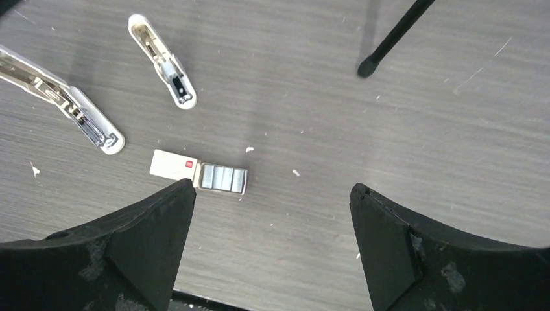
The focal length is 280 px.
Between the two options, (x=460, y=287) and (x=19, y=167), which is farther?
(x=19, y=167)

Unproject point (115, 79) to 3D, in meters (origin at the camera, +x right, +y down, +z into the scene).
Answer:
(-0.209, -0.100, 0.361)

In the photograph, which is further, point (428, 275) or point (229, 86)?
point (229, 86)

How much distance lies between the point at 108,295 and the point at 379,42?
37.1cm

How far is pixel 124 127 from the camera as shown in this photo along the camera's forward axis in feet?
1.171

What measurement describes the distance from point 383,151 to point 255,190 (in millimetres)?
164

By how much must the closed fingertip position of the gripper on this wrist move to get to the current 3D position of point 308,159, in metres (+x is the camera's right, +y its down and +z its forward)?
(0.042, -0.013, 0.196)

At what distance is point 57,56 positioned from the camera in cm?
36.5

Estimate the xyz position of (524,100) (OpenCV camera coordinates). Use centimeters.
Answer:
(30.2, -6.9, 33.8)

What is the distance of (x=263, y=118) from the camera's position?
1.149ft

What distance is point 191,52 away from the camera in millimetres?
358

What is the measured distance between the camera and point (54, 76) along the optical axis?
0.326 m

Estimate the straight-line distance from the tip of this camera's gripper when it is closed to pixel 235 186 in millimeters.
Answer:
192

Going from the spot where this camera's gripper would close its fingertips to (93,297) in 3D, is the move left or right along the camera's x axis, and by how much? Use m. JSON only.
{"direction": "left", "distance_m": 0.043}

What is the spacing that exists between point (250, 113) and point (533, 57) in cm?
35.4

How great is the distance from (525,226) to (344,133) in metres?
0.242

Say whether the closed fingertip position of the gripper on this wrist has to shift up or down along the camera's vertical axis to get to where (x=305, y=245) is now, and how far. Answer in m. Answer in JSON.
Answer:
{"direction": "down", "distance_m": 0.091}

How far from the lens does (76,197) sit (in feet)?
1.165

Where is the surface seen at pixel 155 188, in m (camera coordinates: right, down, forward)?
(-0.152, 0.041, 0.351)

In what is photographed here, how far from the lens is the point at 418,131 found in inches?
13.46

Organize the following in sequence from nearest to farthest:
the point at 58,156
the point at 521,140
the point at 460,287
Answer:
1. the point at 460,287
2. the point at 521,140
3. the point at 58,156

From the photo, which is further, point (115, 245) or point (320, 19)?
point (320, 19)

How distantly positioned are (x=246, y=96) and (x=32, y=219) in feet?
1.044

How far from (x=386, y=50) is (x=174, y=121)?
10.40 inches

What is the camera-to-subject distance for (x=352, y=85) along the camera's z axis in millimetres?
348

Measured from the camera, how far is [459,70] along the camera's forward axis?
34.3 cm

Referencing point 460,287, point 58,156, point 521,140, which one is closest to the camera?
point 460,287
